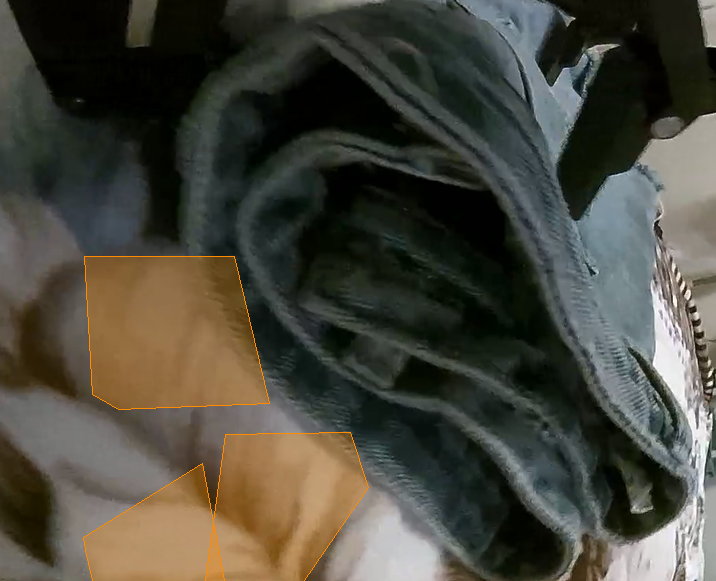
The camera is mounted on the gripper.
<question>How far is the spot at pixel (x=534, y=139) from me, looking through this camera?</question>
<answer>7.3 centimetres</answer>
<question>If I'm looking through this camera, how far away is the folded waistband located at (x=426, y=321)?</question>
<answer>8.3 centimetres</answer>
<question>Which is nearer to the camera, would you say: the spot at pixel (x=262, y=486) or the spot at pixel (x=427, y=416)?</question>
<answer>the spot at pixel (x=262, y=486)</answer>
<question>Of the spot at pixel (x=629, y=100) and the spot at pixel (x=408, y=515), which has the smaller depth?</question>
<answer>the spot at pixel (x=629, y=100)</answer>
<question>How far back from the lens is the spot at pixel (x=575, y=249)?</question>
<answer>7.3 centimetres</answer>
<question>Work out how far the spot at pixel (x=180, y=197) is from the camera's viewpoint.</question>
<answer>7.7 centimetres</answer>
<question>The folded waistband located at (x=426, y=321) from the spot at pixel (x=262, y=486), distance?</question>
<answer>4.7 centimetres</answer>
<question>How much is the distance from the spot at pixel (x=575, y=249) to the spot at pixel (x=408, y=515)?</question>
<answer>7.4 centimetres</answer>
